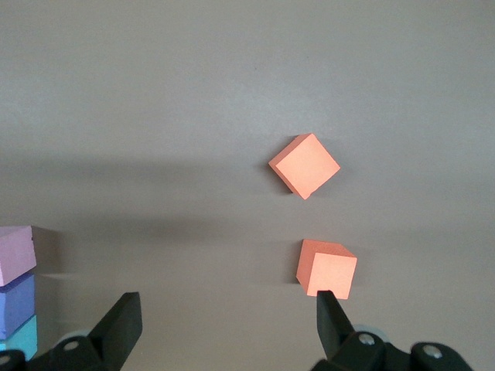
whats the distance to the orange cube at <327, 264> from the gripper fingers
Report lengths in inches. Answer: 10
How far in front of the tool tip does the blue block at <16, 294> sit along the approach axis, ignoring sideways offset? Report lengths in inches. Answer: 9
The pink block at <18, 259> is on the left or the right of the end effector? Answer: left
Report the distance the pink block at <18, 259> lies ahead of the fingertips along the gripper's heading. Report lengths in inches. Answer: 9
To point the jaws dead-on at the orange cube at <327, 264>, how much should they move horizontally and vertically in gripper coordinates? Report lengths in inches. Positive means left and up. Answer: (-5, -3)
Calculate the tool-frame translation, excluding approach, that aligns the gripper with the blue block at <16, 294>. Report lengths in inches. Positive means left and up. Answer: (+11, -4)
